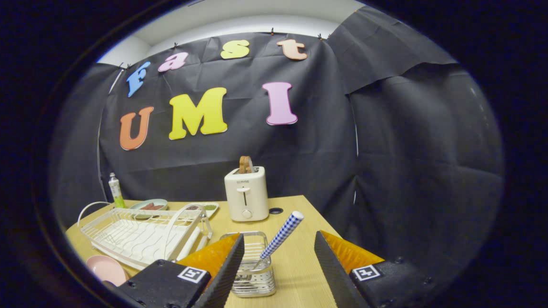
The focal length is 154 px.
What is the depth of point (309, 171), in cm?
83.1
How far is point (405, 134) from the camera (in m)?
0.44
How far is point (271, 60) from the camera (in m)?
0.69
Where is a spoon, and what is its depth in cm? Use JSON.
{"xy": [279, 236], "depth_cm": 15.3}
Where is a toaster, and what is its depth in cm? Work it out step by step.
Position in the image: (246, 194)
Edge pixels: (226, 196), (266, 192)
Apparent span = √((266 − 226)² + (196 − 192)²) = 40 px
Physical span ≈ 12.2 cm
Distance from the camera = focal length × physical span ÷ apparent span = 154 × 12.2 ÷ 40 = 47.0 cm
